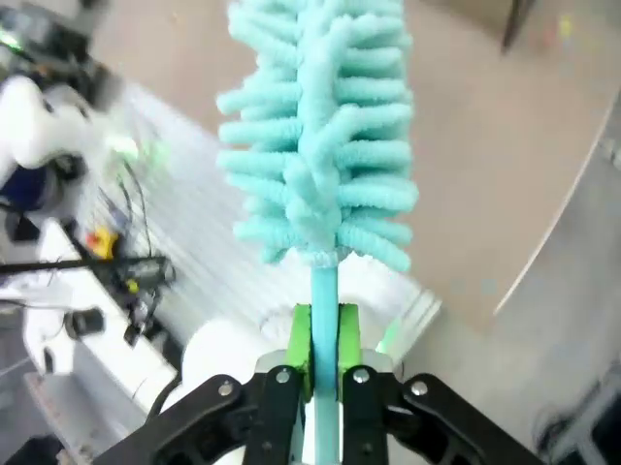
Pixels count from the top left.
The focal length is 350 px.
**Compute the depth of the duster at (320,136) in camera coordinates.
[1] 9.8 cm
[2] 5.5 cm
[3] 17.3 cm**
[1]

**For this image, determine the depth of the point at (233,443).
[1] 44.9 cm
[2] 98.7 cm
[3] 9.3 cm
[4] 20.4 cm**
[3]

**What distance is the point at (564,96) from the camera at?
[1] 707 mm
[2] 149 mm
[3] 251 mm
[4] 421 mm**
[4]

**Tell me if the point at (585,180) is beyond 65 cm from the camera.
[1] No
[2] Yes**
[2]

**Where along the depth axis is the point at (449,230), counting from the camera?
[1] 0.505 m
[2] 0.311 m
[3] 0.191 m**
[1]

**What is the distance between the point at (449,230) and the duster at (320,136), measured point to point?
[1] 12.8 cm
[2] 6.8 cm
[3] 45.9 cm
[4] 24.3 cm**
[3]

